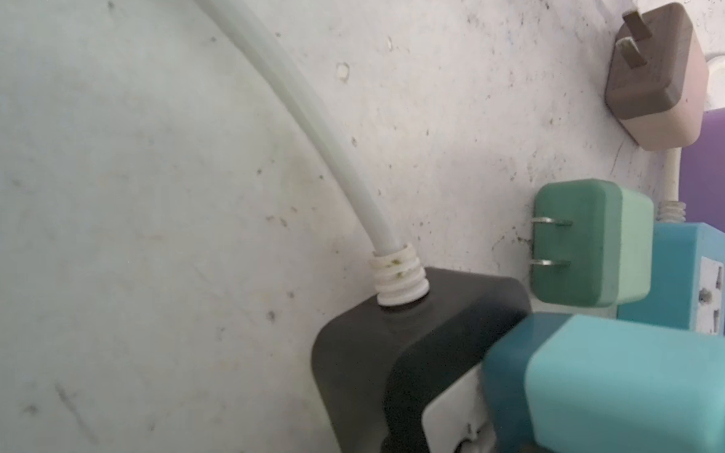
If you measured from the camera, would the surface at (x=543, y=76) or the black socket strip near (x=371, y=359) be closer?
The black socket strip near (x=371, y=359) is nearer.
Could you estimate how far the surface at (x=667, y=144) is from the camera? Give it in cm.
Approximately 18.1 centimeters.
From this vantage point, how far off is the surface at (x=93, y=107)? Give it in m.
The camera is 0.084 meters from the surface at (x=93, y=107).
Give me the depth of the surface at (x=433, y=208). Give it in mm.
Approximately 124 millimeters.
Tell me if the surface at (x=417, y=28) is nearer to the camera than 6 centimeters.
no
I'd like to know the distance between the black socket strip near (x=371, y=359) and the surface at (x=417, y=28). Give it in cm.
Straight line: 8.8 centimeters.
